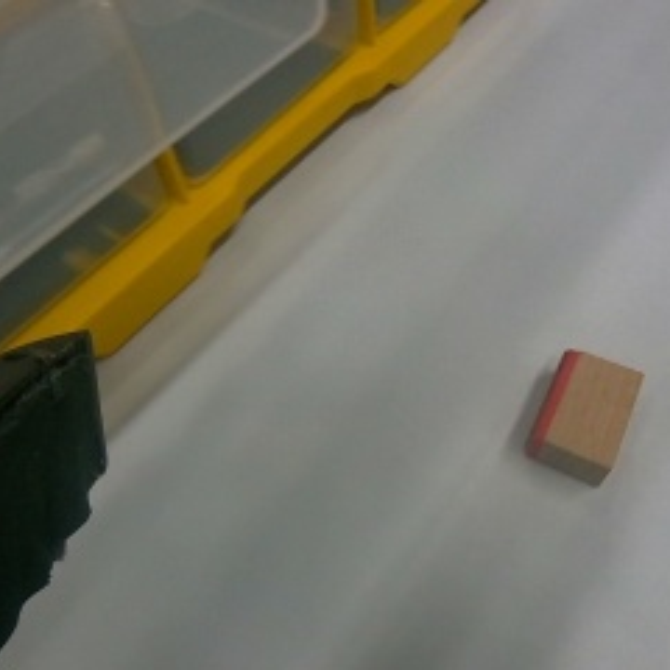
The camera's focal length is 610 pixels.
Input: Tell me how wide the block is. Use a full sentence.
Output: The block is approximately 2.4 cm in width.
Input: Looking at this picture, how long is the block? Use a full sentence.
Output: In real life, the block is about 3.8 cm long.
